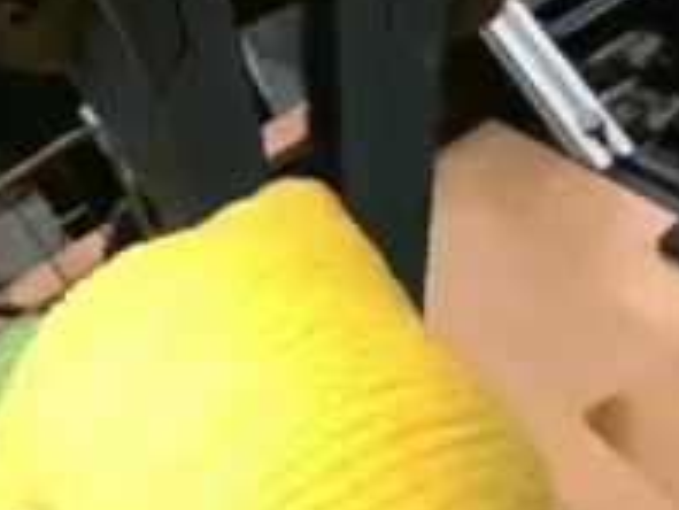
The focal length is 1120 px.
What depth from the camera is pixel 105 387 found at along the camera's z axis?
9.8cm

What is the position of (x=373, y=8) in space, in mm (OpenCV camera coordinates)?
(3, -28, 135)

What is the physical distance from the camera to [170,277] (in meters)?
0.11

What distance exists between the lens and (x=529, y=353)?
45.7 cm

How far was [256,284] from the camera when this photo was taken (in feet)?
0.34

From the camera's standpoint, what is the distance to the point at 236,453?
0.09m

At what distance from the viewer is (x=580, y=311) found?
0.47 metres

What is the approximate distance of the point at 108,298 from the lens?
0.11 m

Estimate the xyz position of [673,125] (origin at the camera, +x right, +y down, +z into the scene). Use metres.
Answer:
(0.192, -0.073, 0.693)

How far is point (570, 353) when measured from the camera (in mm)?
446

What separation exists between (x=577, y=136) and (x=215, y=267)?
0.48 m

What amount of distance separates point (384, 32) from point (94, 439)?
2.51 inches

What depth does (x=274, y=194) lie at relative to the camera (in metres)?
0.12

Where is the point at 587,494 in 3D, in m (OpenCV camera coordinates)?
(0.082, 0.081, 0.379)
